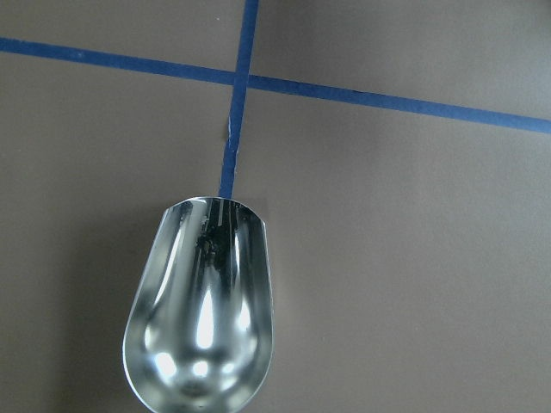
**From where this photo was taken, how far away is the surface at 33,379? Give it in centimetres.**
29.3 centimetres

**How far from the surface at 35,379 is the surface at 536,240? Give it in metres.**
0.399 metres

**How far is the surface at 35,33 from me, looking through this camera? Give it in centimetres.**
28.8 centimetres

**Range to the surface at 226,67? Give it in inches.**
11.7 inches

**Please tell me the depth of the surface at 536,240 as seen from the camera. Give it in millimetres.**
316 millimetres

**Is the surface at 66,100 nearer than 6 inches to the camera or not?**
no

